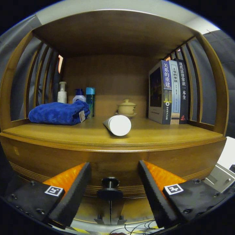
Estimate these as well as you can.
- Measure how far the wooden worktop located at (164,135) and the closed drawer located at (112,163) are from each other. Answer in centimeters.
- approximately 12.6 cm
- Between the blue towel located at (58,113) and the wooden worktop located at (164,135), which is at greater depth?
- the blue towel
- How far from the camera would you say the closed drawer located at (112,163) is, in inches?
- approximately 6.1 in
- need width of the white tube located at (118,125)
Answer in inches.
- approximately 1.8 in
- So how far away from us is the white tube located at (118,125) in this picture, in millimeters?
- approximately 195 mm
